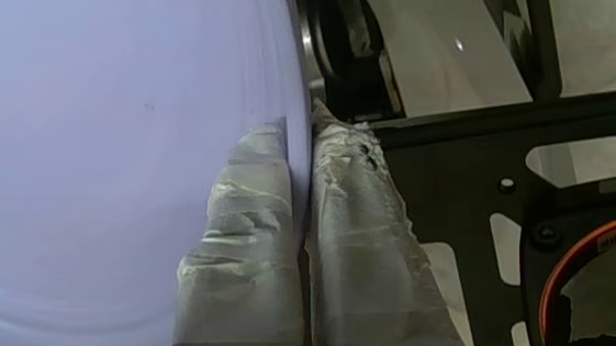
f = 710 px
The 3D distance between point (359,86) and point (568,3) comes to 283 millimeters.
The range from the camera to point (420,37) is 654 millimeters.
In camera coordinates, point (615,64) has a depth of 890 millimeters.
